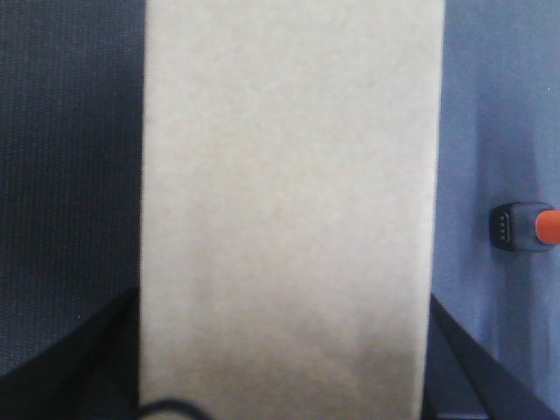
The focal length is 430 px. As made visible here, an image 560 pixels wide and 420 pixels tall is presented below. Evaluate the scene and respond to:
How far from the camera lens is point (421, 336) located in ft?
0.229

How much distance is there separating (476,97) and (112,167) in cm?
27.4

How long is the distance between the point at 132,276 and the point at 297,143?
0.421 feet

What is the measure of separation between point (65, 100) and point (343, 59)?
0.136 m

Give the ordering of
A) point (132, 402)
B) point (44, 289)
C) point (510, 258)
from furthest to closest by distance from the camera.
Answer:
point (510, 258) > point (44, 289) > point (132, 402)

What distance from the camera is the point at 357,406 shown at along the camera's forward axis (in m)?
0.069

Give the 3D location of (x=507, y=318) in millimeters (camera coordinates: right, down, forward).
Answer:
(182, 97, 335)

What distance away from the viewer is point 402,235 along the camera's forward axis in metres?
0.070

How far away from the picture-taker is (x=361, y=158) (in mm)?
70

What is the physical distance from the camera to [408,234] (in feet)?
0.230

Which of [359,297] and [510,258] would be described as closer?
[359,297]

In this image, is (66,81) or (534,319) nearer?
(66,81)

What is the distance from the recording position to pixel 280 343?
0.069 metres

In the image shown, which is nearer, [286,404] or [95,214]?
[286,404]

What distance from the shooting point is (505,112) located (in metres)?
0.347

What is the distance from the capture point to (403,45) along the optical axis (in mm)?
70

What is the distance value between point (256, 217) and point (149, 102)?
0.025 metres

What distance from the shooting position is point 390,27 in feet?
0.230

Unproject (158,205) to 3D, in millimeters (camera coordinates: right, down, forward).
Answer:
(-18, 2, 70)

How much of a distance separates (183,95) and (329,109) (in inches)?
0.93

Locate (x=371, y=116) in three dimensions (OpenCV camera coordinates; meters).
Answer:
(0.016, -0.012, 0.070)

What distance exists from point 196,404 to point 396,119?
0.181ft

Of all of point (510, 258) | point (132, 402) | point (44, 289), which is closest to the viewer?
point (132, 402)
